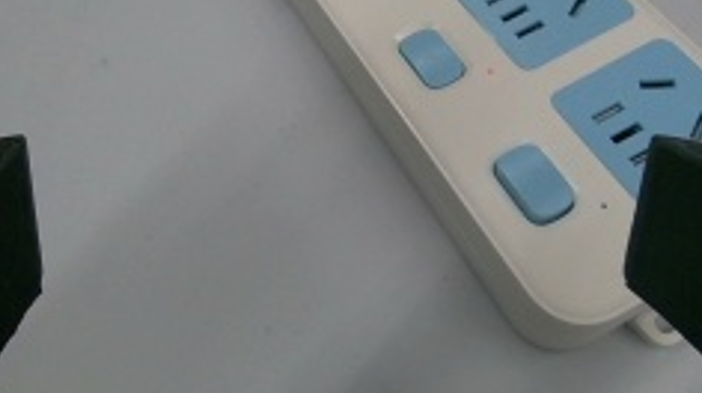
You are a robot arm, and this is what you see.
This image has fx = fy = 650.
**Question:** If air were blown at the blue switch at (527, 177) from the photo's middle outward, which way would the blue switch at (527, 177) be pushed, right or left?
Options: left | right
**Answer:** right

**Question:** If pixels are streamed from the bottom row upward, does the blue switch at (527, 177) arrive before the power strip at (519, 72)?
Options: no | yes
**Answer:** yes

